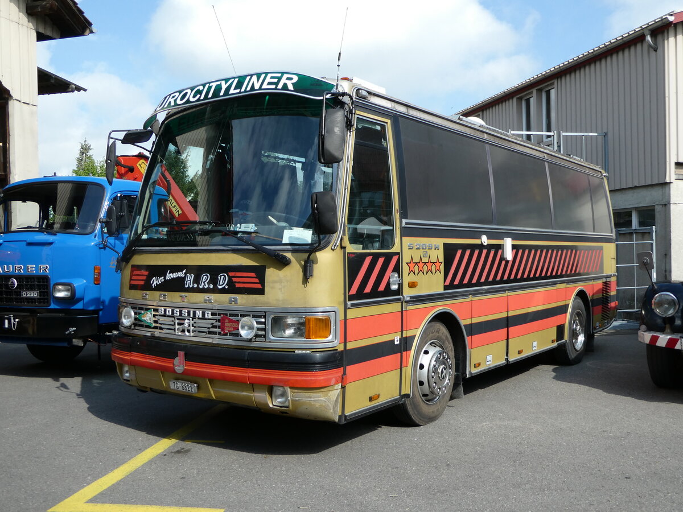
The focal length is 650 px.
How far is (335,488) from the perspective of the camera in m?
4.43

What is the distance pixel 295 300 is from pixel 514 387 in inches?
166

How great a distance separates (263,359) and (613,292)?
327 inches

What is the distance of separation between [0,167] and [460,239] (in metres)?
14.7

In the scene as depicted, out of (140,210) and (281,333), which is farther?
(140,210)

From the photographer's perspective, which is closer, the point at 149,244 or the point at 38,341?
the point at 149,244

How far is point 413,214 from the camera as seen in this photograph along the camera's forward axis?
5.86m

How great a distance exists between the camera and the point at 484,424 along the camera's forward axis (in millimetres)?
6113

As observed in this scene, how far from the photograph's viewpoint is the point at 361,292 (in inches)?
201

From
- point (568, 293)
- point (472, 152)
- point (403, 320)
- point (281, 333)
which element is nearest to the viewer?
point (281, 333)

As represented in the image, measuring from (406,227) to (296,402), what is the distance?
188cm

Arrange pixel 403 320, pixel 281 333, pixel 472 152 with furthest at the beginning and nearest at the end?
pixel 472 152, pixel 403 320, pixel 281 333

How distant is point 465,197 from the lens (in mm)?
6809

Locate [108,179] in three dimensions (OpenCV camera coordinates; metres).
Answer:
(-2.24, -0.74, 6.23)

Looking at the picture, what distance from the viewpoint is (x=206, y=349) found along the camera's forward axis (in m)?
5.08

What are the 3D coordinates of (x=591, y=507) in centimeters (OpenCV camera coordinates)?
(160, 161, 414)

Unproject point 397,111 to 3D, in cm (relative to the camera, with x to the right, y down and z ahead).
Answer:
(50, -130, 582)

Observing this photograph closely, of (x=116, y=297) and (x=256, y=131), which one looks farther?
(x=116, y=297)

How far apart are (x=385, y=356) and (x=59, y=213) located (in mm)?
5247

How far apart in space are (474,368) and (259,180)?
10.4 feet

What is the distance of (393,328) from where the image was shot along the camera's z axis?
549 cm

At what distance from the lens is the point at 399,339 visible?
5.57 metres

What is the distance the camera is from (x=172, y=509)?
13.2 feet
